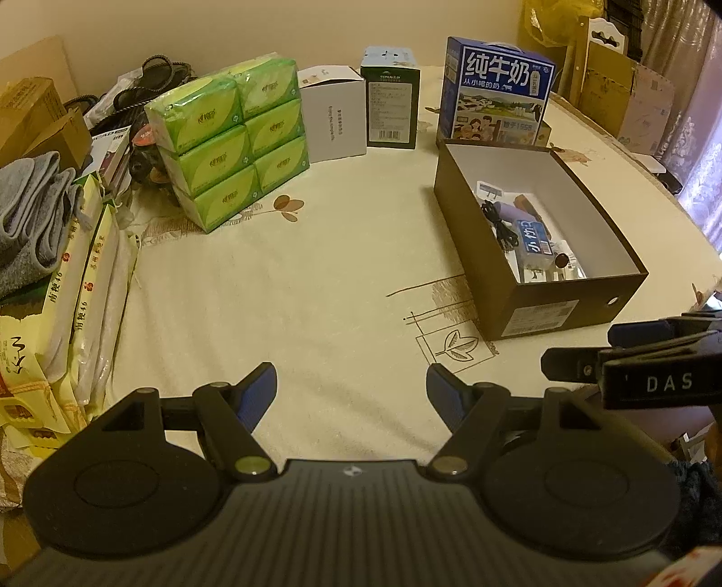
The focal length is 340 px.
Taking depth into account, the carry handle at (505, 46) and pixel (317, 426) are 79.0 cm apart.
From the camera's viewpoint, the farther of pixel (88, 209) and the carry handle at (505, 46) is the carry handle at (505, 46).
The estimated depth of pixel (267, 144) from the camera is 56.8 cm.
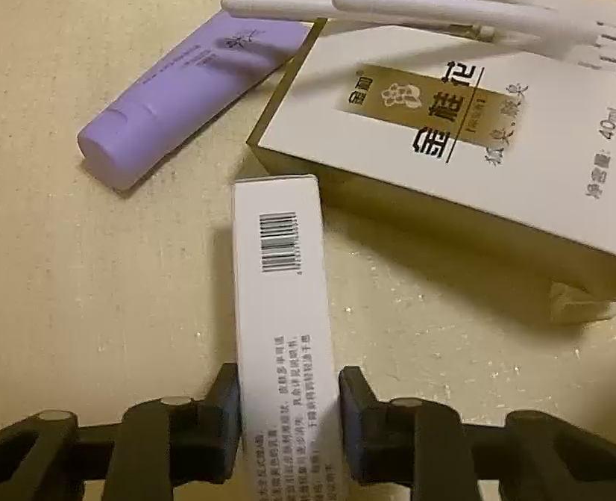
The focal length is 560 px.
Taking depth into account, pixel (280, 431) and the purple tube at (189, 97) are 13.1 cm apart.
From the camera's viewpoint, the farther of the larger white box at (479, 172) and pixel (96, 269) is pixel (96, 269).
The estimated depth of pixel (607, 389) from the camera is 17.8 cm.
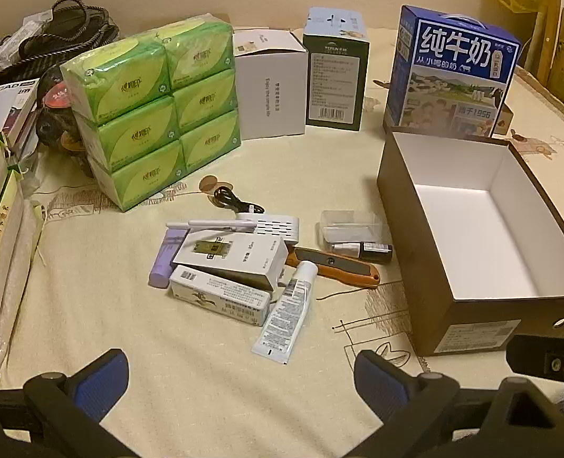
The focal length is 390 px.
Taking depth into account, the dark green box at (336, 77) and the orange-and-black knife at (333, 267) are 40.7 cm apart.
From the camera's viewpoint, the farther of the white carton at (230, 255) and the blue milk carton at (453, 71) is the blue milk carton.
The estimated depth of the small dark vial at (376, 251) from the camera is 54.6 cm.
